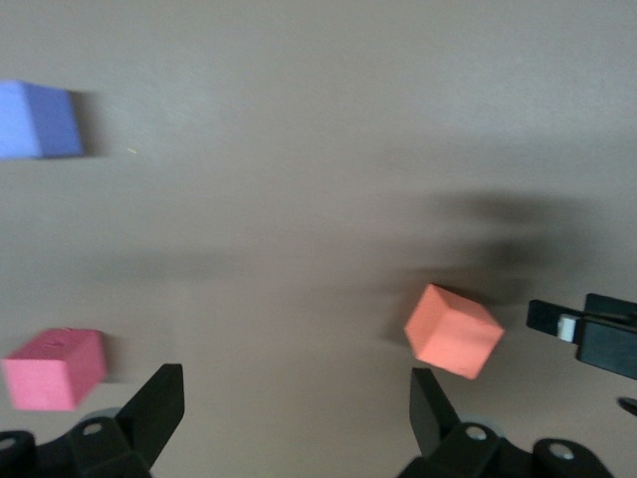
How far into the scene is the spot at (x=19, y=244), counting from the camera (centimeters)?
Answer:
40.0 cm
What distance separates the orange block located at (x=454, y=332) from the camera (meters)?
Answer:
0.359 m
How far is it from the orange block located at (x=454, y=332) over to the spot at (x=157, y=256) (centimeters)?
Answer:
30.6 cm
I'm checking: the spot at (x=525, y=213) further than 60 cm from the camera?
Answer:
no
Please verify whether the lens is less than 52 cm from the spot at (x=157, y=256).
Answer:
yes
